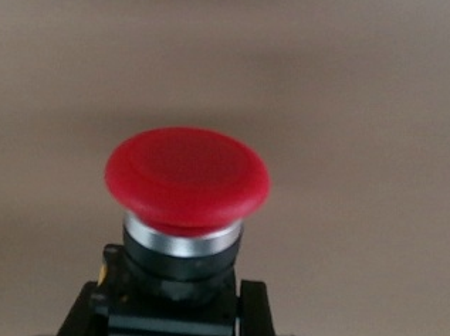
the red-capped button width estimate: 39 millimeters
the red-capped button z-depth: 130 millimeters
